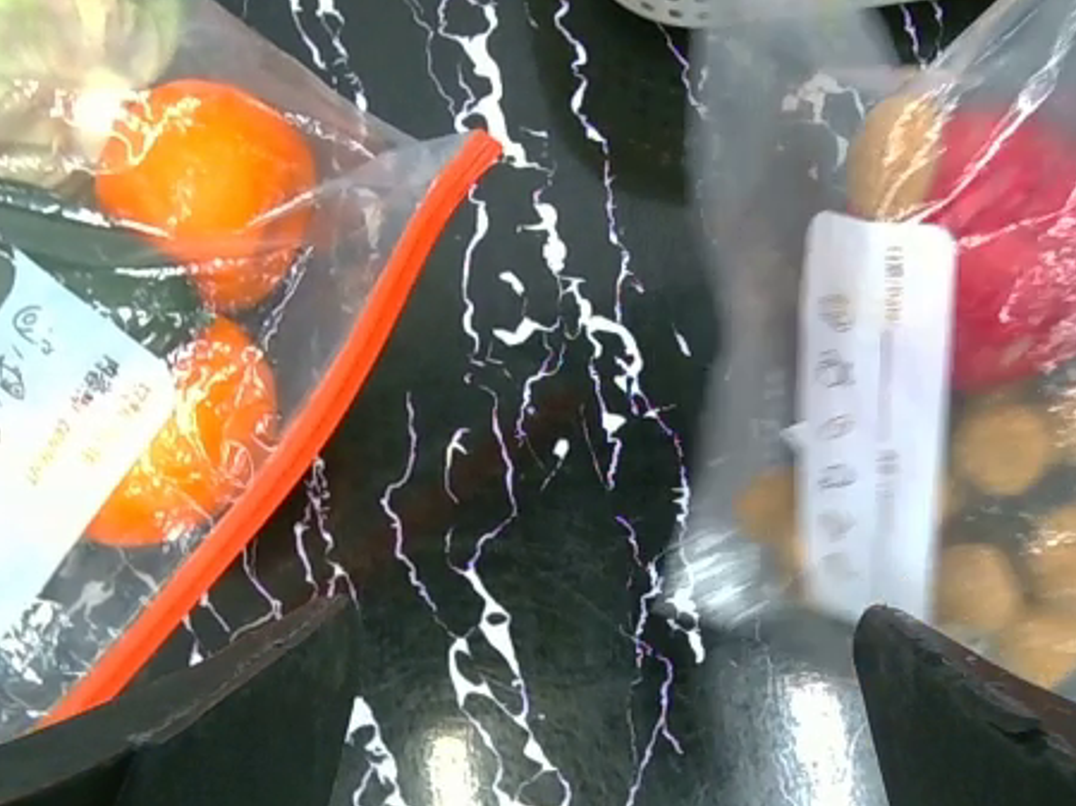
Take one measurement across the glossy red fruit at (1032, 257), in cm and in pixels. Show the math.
True size ≈ 5.3 cm
Edge pixels: (1011, 115), (1049, 368)
Size in the image = √((1049 - 1011)² + (368 - 115)²) = 256 px
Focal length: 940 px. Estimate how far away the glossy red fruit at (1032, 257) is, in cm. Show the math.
Depth = focal length × true size / size in the image = 940 × 5.3 / 256 = 19.5 cm
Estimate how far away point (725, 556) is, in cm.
33.0
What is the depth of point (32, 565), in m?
0.281
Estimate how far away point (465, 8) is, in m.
0.376
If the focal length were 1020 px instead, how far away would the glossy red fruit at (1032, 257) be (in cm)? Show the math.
Depth = focal length × true size / size in the image = 1020 × 5.3 / 256 = 21.1 cm
